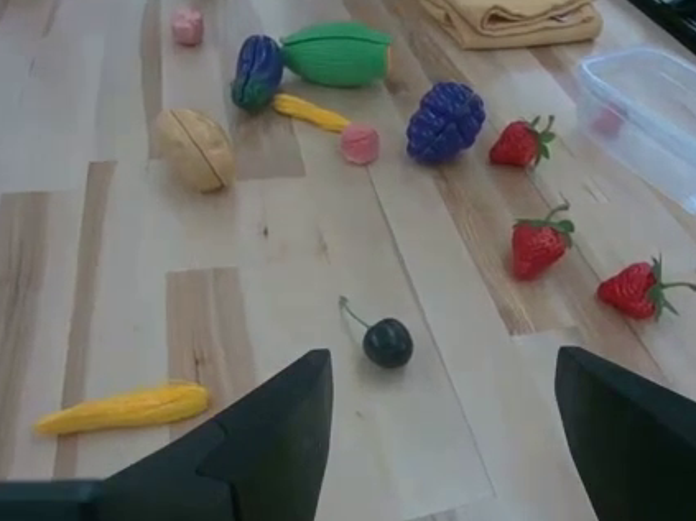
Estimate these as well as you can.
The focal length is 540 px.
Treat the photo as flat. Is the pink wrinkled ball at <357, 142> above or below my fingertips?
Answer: above
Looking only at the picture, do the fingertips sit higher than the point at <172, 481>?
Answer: yes
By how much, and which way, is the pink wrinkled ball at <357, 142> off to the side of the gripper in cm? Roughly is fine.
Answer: left: 4
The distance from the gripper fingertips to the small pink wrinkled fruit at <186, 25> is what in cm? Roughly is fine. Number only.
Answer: 44
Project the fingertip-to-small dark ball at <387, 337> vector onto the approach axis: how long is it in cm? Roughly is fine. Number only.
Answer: 14
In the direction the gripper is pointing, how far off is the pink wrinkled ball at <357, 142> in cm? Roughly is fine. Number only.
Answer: 28
